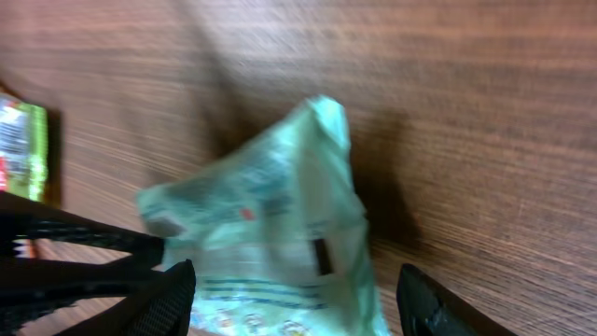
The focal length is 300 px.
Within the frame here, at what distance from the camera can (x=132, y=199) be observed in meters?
0.190

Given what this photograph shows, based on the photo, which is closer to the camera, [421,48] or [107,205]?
[421,48]

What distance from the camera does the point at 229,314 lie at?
11.5cm

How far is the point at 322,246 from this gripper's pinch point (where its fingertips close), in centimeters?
1.3

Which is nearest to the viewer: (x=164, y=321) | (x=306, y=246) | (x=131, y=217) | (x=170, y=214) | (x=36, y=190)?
(x=164, y=321)

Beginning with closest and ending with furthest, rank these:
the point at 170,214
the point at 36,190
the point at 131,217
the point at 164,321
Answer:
the point at 164,321 → the point at 170,214 → the point at 131,217 → the point at 36,190

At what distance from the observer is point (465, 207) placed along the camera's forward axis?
0.316 feet

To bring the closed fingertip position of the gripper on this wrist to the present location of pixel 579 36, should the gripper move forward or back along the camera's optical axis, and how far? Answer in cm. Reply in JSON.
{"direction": "back", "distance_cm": 1.8}

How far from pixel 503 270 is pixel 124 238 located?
15.2 centimetres

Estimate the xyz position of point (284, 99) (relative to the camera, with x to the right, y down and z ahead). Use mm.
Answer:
(-5, -27, 123)

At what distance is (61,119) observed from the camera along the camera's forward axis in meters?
0.218

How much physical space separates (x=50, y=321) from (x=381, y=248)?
363 mm

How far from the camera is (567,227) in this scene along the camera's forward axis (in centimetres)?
8.4

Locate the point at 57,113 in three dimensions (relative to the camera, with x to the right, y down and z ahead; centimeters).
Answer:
(-17.5, -3.9, 22.0)

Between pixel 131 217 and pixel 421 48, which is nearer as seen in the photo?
pixel 421 48

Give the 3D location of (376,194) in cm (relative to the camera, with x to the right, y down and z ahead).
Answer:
(2.9, 1.0, 11.0)

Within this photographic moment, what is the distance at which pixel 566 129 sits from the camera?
8.1 centimetres

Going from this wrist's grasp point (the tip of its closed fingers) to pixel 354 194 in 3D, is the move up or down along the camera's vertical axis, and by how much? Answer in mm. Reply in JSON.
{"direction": "up", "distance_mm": 25}

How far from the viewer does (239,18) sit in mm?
127

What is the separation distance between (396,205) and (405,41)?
0.181ft

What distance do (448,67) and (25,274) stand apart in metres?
0.151

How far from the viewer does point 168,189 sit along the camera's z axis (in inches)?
5.26

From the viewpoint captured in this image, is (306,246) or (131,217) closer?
(306,246)

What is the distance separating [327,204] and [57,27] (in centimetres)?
22.4

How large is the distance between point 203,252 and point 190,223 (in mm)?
14

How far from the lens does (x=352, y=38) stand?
0.344 ft

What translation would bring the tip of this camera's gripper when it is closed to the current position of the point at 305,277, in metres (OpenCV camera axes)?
(0.003, 0.001, 0.004)
